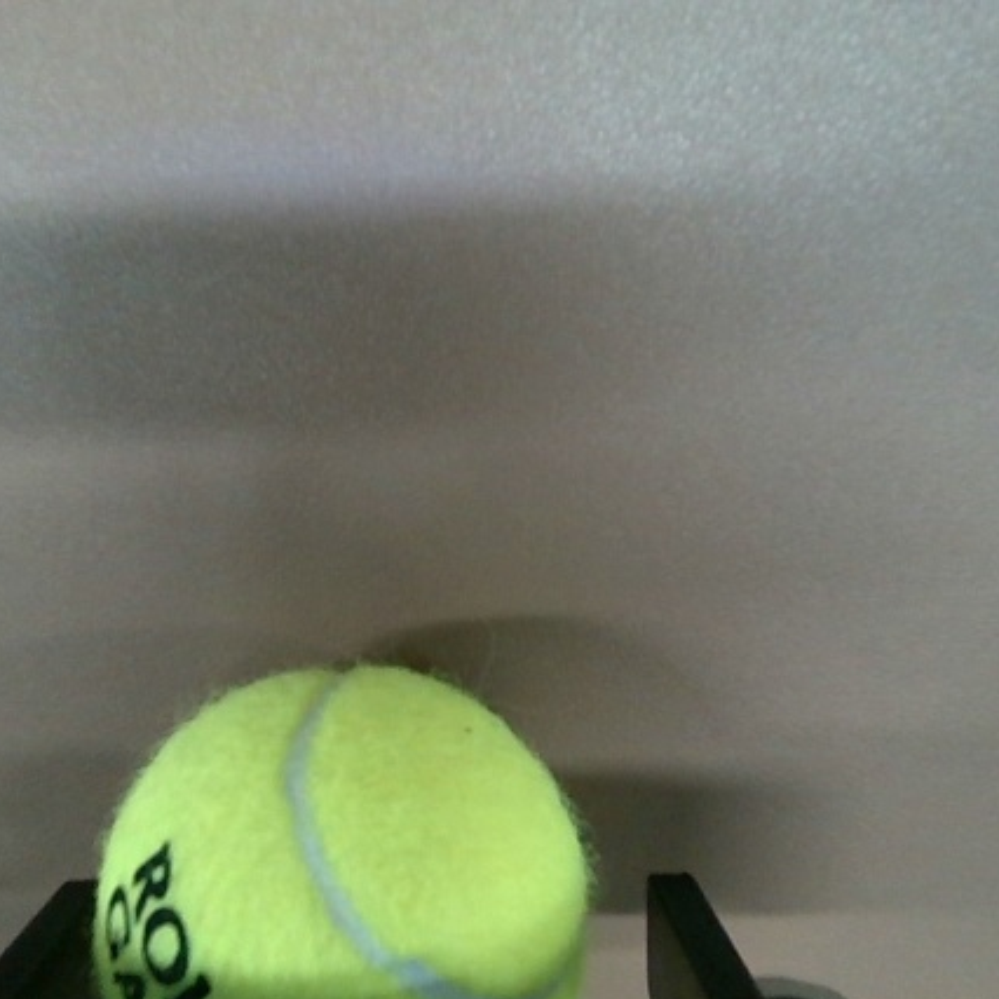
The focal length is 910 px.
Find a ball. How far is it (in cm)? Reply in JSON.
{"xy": [345, 885], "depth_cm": 10.3}
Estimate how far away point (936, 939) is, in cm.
15.7
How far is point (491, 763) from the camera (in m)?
0.120
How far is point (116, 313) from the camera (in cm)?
12.9
